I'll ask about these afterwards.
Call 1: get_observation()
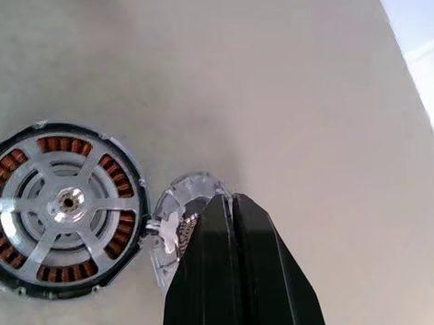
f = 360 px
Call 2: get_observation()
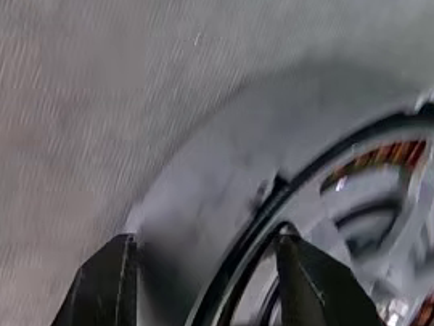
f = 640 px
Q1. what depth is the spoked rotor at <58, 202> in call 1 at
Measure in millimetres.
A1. That's 163 mm.

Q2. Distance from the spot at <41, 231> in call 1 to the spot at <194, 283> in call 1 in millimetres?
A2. Around 116 mm.

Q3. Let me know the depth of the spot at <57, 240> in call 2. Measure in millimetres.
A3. It's roughly 109 mm from the lens.

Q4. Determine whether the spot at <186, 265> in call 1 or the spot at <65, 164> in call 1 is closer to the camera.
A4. the spot at <186, 265> in call 1

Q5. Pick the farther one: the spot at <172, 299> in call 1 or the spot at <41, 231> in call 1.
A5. The spot at <41, 231> in call 1, by depth.

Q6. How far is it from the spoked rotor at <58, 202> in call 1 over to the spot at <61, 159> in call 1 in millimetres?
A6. Around 21 mm, point to point.

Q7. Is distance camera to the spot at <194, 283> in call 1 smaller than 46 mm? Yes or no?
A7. no

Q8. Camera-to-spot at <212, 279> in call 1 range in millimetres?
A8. I'd say 68 mm.

